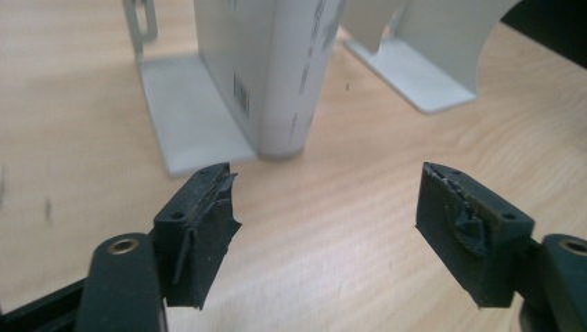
Prompt: Is pixel 20,119 nearer to the camera than pixel 414,29, or the other way round?
Response: Pixel 20,119.

Prompt: Is the book at pixel 277,76 more distant from the camera than 7 centimetres?
Response: Yes.

Prompt: From the camera's point of view, is pixel 283,310 or pixel 547,49 farther away?
Response: Pixel 547,49.

